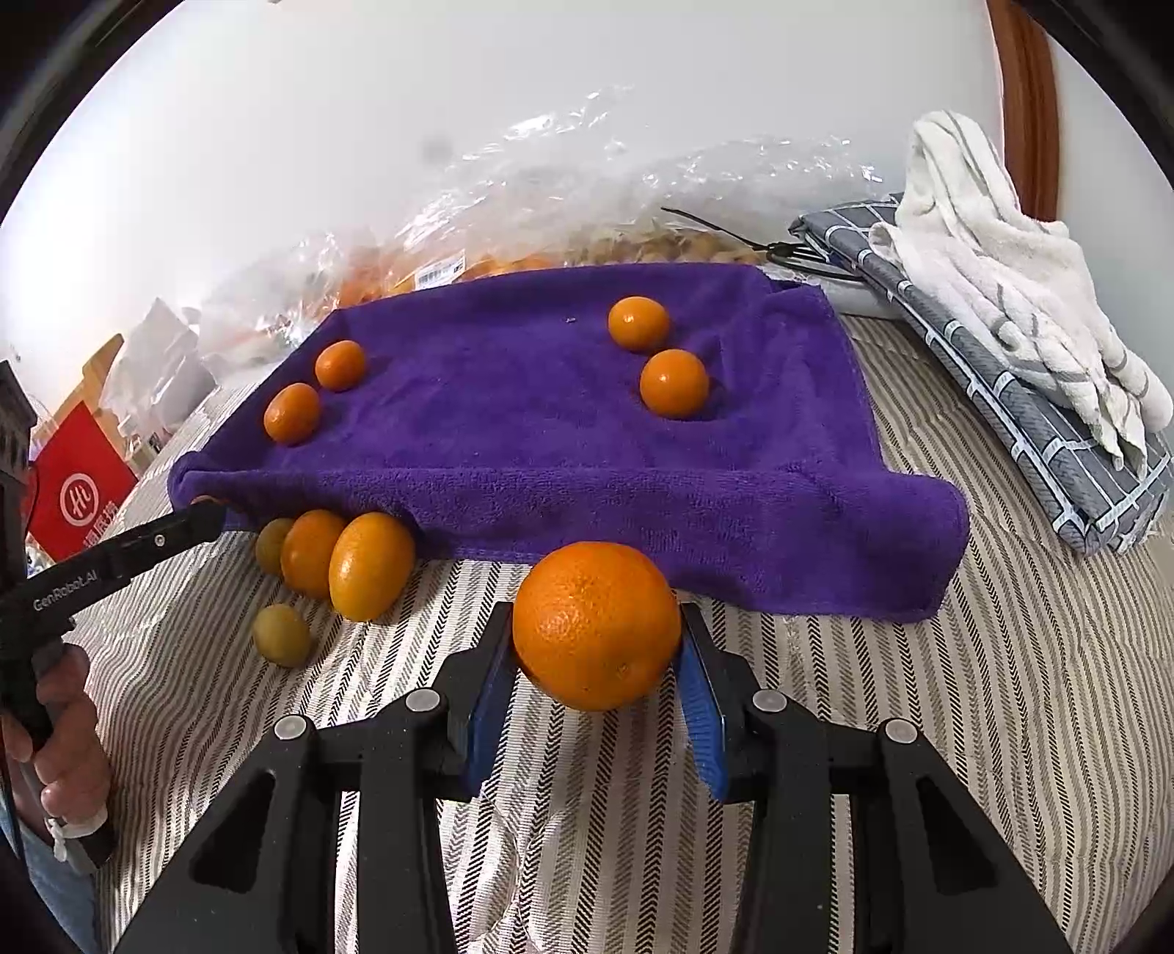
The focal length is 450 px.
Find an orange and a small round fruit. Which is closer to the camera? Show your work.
Orange: pixel (596, 617), depth ≈ 9.5 cm
Small round fruit: pixel (674, 382), depth ≈ 18.4 cm
Comparison: 9.5 < 18.4
Answer: orange
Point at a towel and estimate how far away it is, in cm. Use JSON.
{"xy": [499, 425], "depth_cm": 21.5}
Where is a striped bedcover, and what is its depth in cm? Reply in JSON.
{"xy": [596, 842], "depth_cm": 9.4}
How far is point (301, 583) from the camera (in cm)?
15.0
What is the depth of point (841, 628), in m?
0.127
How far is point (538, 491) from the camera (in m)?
0.138
